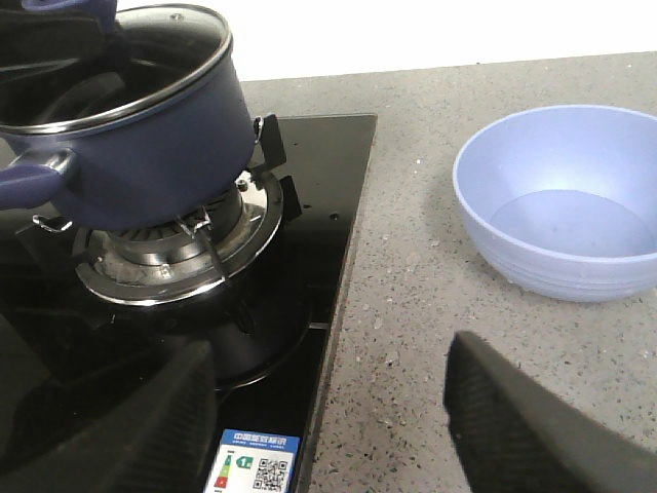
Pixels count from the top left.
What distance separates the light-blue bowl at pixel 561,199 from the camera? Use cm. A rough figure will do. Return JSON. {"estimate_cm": 38}
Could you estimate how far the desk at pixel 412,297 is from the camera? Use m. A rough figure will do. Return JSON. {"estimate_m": 0.34}
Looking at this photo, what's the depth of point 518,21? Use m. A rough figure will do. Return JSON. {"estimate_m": 0.54}
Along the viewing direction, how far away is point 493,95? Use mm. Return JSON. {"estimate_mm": 516}
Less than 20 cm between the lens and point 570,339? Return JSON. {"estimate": false}
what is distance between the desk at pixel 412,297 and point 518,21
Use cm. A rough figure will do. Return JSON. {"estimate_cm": 37}
